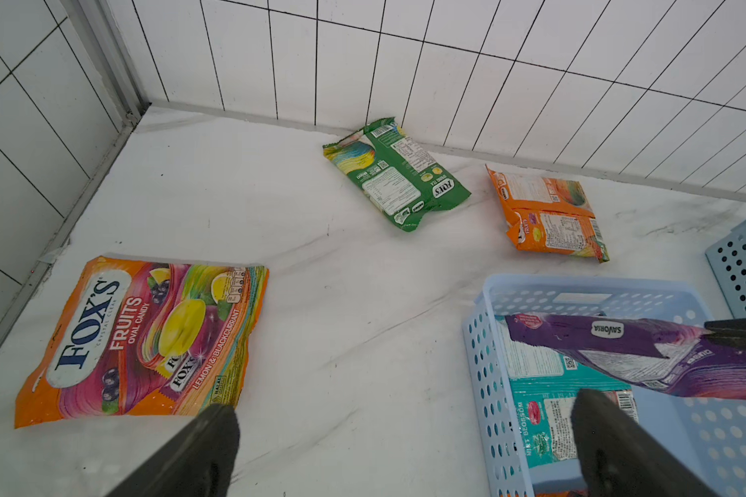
| the green bag at column 396, row 172 width estimate (centimeters) | 16.1 |
| the small orange bag at column 551, row 217 depth from viewpoint (centimeters) | 46.3 |
